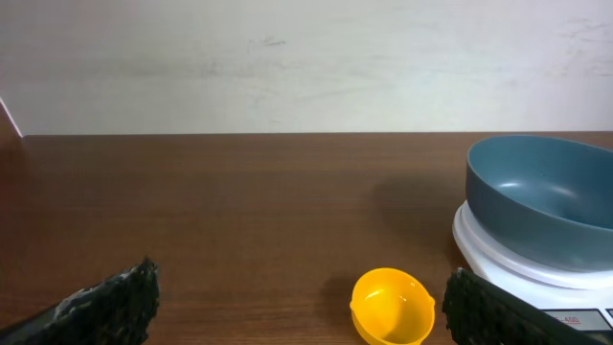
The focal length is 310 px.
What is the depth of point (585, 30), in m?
0.54
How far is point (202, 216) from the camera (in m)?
0.40
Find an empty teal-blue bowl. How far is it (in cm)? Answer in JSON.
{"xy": [541, 199], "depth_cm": 35.3}
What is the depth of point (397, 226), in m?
0.38
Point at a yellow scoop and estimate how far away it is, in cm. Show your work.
Pixel: (392, 306)
Endpoints: (350, 306), (434, 306)
Span in the image = 434 - 350 = 84 px
Physical span ≈ 6.8 cm
Depth = focal length × physical span / span in the image = 310 × 6.8 / 84 = 25.1 cm
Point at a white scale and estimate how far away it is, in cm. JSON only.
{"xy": [517, 285], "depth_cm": 27.4}
